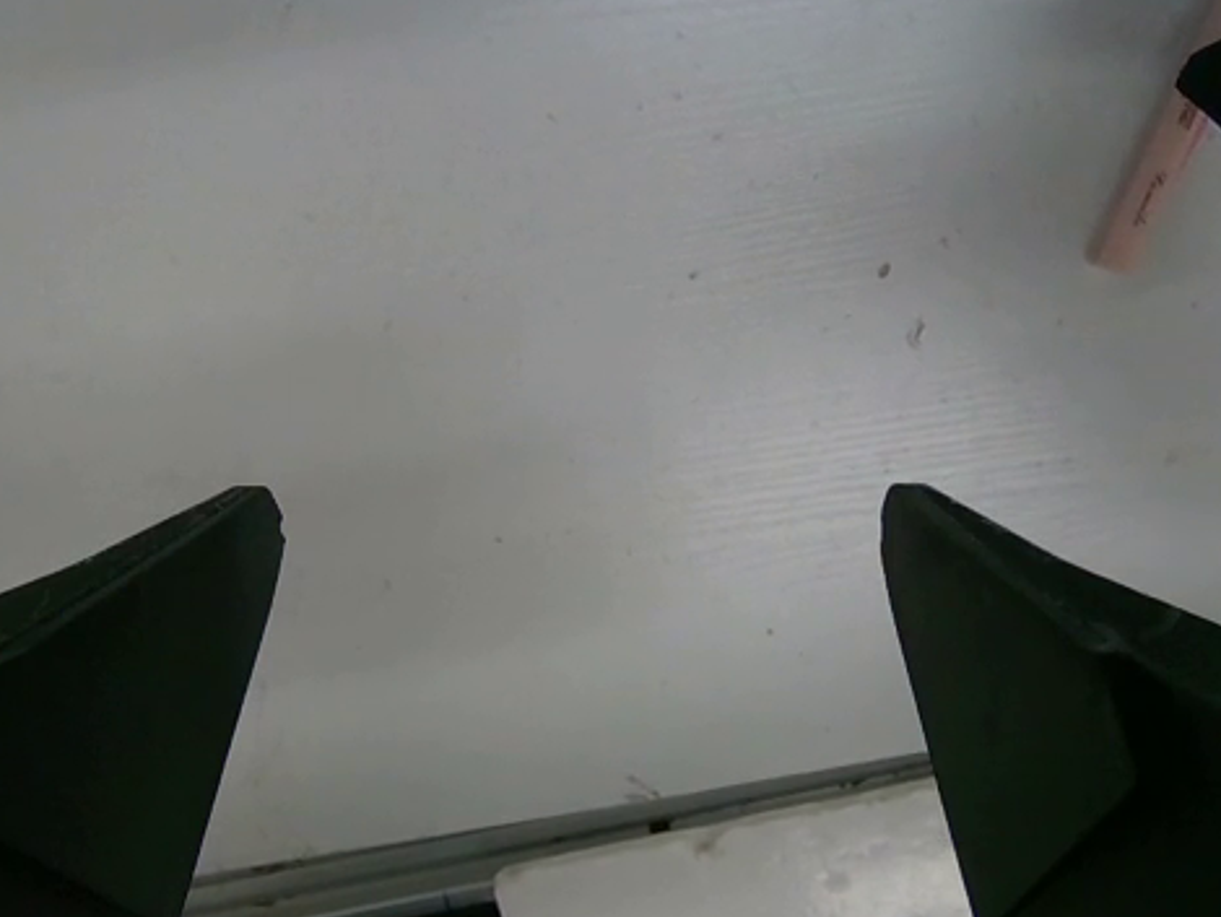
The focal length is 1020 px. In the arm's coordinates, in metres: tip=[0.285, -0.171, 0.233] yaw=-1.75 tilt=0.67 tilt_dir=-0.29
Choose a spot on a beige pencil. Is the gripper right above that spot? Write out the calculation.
Beige pencil: pixel (1172, 138)
Going straight down, the gripper lands at: (546, 304)
Error right in the picture ≈ 0.228 m
Error up in the picture ≈ 0.055 m
Picture right, in the arm's axes = (cos(yaw), sin(yaw)) = (cos(-1.75), sin(-1.75)) = (-0.178, -0.984)
Picture up, in the arm's axes = (-sin(yaw), cos(yaw)) = (0.984, -0.178)
Move = error right * picture right + error up * picture up = 0.228 * (-0.178, -0.984) + 0.055 * (0.984, -0.178) = (0.014, -0.234) m
Goal = tip + move = (0.285, -0.171) + (0.014, -0.234) = (0.299, -0.405) m
Distance to move = sqrt(0.014^2 + (-0.234)^2) = 0.234 m
Lined up (within 0.02 m)? 0.234 >= 0.02, so no
